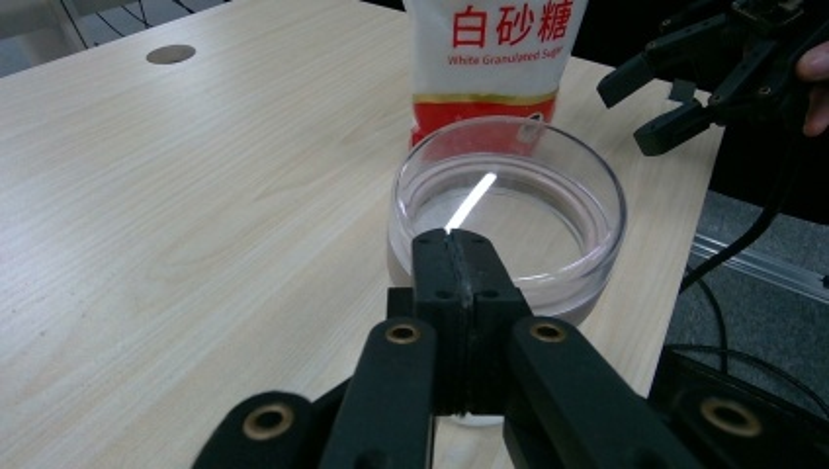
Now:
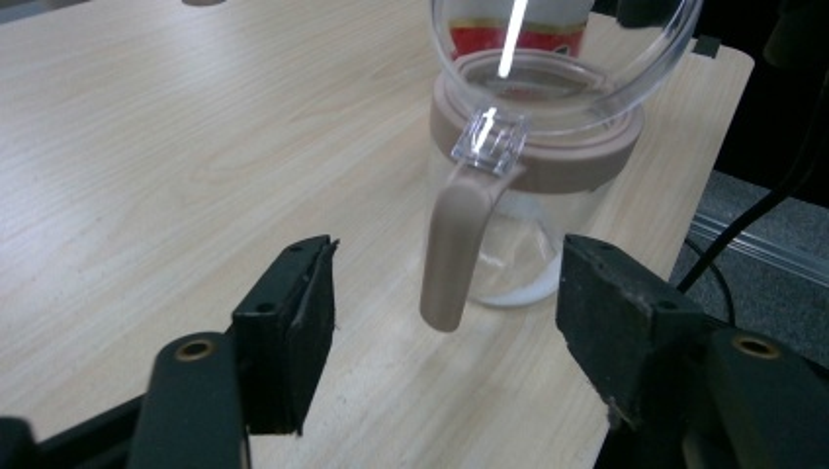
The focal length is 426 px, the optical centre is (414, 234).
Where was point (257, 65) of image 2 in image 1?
[221, 133]
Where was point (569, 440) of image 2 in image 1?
out of view
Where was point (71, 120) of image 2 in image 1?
[19, 209]
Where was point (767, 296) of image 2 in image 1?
[757, 311]
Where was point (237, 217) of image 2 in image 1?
[194, 324]
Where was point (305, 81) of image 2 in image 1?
[272, 150]
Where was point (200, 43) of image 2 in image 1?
[163, 109]
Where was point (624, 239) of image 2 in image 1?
[605, 330]
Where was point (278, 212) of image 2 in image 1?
[239, 314]
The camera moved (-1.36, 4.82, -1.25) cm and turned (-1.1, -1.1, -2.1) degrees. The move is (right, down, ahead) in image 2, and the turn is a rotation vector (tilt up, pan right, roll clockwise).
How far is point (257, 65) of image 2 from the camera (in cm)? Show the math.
Match in image 1: (221, 133)
Lens distortion: small
Corrected for the turn = (221, 133) rotated by (1.1, 1.1, 2.1) degrees = (234, 118)
Parallax in y = 118 - 65 = 53 px
Pixels from centre = 118 - 234 = -116 px
Depth = (focal length * move down - pixels from centre * move ahead) / parallax = (426 * 4.82 - (-116) * (-1.25)) / 53 = (2053.32 - 145) / 53 = 1908.32 / 53 = 36.0 cm
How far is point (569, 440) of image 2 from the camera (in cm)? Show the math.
Match in image 1: out of view, so can't triangulate
Depth by eye: about 16.5 cm
